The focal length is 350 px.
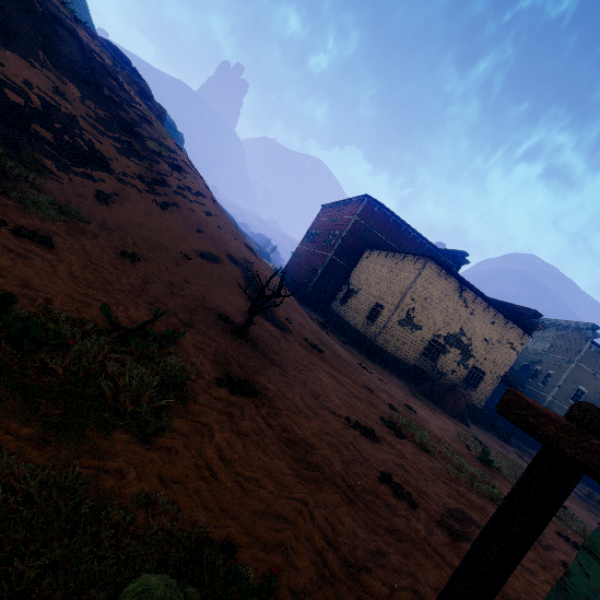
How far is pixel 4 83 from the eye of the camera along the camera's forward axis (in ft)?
37.8

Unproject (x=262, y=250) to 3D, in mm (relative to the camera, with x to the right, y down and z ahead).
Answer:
(-7459, -10027, 73500)

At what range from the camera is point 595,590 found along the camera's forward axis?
1.05 m

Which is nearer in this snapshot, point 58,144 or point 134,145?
point 58,144

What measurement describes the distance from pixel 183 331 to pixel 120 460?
2.65 m

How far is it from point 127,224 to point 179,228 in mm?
2749

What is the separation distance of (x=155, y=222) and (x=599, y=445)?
565 inches

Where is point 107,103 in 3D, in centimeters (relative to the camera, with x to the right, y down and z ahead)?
(-901, -924, 1749)

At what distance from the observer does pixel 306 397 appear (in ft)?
23.6

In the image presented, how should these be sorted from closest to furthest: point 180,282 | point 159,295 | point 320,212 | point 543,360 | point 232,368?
point 232,368 < point 159,295 < point 180,282 < point 543,360 < point 320,212

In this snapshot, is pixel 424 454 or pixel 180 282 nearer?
pixel 424 454

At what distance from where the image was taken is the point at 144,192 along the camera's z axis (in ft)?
48.9

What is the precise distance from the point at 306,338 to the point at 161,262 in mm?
5575

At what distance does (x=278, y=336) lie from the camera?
11250mm

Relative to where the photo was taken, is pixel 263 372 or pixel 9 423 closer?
pixel 9 423

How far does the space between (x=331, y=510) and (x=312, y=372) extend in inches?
216

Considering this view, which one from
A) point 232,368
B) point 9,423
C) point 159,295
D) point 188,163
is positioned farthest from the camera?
point 188,163

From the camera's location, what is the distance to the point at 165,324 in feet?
21.4

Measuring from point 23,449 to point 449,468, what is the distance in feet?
28.9

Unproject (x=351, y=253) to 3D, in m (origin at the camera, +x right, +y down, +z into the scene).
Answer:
(4.76, -4.22, 31.81)

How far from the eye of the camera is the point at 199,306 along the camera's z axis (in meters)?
9.10

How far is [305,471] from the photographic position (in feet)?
14.4

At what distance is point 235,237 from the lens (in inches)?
740
